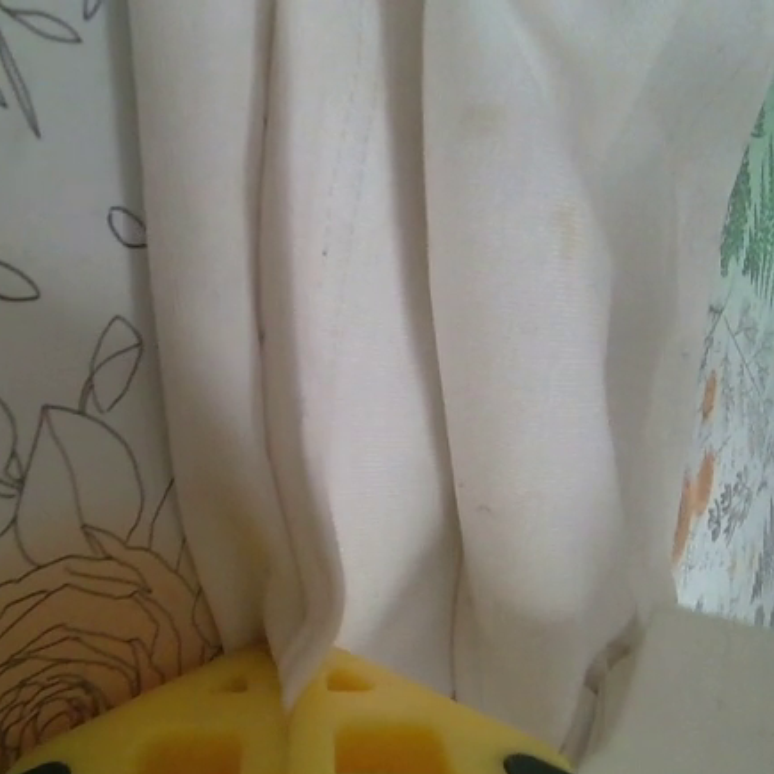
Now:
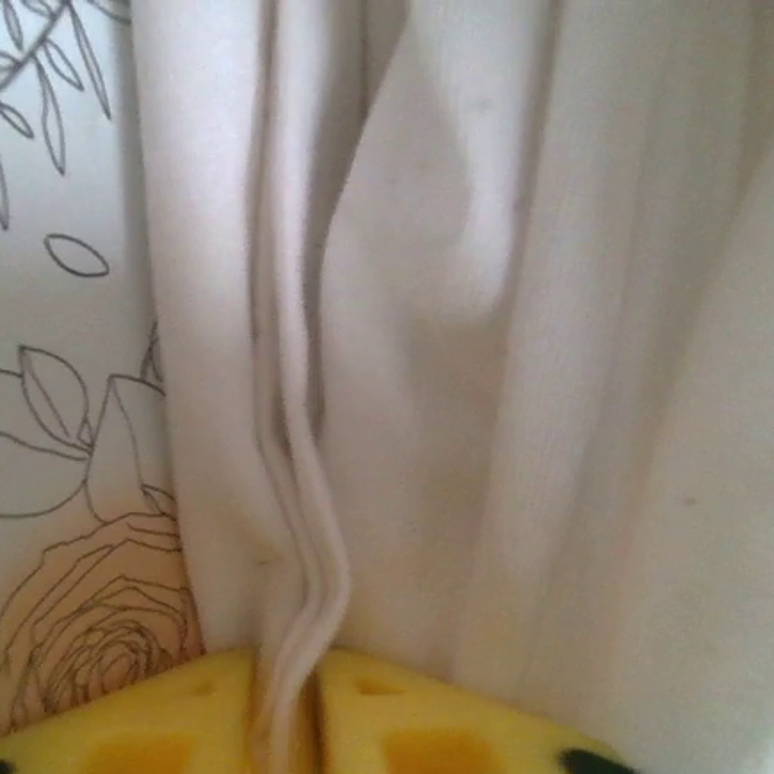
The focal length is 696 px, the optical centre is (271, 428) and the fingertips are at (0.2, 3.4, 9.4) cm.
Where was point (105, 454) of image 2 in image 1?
[38, 491]
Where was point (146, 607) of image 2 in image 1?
[90, 660]
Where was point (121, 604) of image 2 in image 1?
[60, 655]
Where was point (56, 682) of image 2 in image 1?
out of view
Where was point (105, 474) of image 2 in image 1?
[39, 512]
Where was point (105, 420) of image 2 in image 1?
[38, 454]
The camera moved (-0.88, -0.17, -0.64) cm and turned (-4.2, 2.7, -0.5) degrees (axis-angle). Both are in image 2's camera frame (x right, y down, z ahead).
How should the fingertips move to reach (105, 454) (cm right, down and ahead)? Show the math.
In image 1: (38, 491)
Lens distortion: small
Without the rotation = (38, 491) rotated by (4.2, -2.7, 0.5) degrees = (2, 438)
Shift in x = 2 - 105 = -103 px
Pixels from centre = 2 - 271 = -269 px
Depth = (focal length * move right - pixels from centre * move ahead) / shift = (696 * (-0.88) - (-269) * (-0.64)) / (-103) = (-612.48 - 172.16) / (-103) = -784.64 / (-103) = 7.6 cm
Right of the camera = (x - centre x) * depth / focal length = (105 - 271) * 7.6 / 696 = -1.8 cm
Down from the camera = (y - centre y) * depth / focal length = (454 - 428) * 7.6 / 696 = 0.3 cm
Offset = (right, down, depth) - fingertips = (-1.8, 0.3, 7.6) - (0.2, 3.4, 9.4) = (-2.0, -3.1, -1.8) cm
Is that point where the fingertips would close? no
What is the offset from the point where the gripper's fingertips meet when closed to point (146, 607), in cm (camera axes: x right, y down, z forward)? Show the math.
In image 1: (90, 660)
Lens distortion: small
Without the rotation = (90, 660) rotated by (4.2, -2.7, 0.5) degrees = (57, 606)
Shift in x = 57 - 146 = -89 px
Pixels from centre = 57 - 271 = -214 px
Depth = (focal length * move right - pixels from centre * move ahead) / shift = (696 * (-0.88) - (-214) * (-0.64)) / (-89) = (-612.48 - 136.96) / (-89) = -749.44 / (-89) = 8.4 cm
Right of the camera = (x - centre x) * depth / focal length = (146 - 271) * 8.4 / 696 = -1.5 cm
Down from the camera = (y - centre y) * depth / focal length = (607 - 428) * 8.4 / 696 = 2.2 cm
Offset = (right, down, depth) - fingertips = (-1.5, 2.2, 8.4) - (0.2, 3.4, 9.4) = (-1.7, -1.2, -1.0) cm
Is that point where the fingertips would close? maybe
